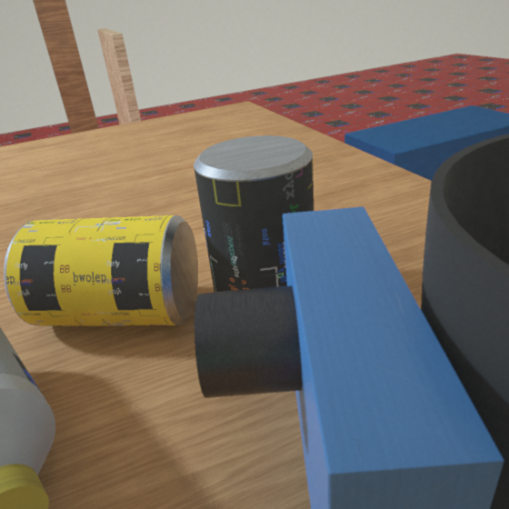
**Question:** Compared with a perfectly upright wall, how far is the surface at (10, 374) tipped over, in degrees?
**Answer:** 42

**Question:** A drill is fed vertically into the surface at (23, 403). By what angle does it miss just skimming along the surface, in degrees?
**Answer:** 30

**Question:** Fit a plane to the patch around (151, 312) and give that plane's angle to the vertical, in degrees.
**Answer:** 12

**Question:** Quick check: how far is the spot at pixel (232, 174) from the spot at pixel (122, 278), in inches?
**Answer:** 3.6

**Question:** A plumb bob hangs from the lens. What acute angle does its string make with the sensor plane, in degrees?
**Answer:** 30

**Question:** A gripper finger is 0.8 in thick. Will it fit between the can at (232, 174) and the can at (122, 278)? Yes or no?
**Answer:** no

